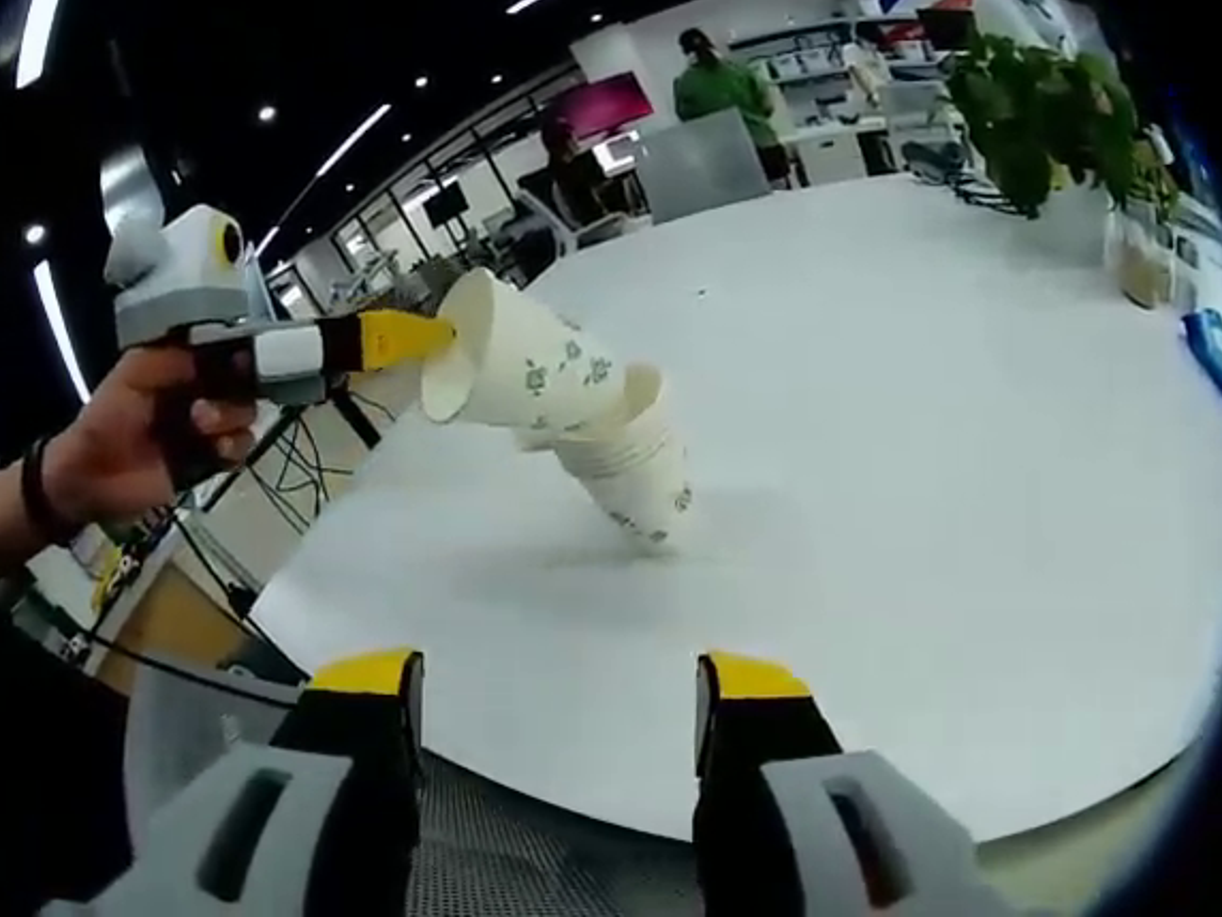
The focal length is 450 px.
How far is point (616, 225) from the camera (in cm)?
205.9
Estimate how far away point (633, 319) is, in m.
0.614
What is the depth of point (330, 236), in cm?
465.9
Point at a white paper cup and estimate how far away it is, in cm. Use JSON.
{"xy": [522, 370], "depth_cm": 18.3}
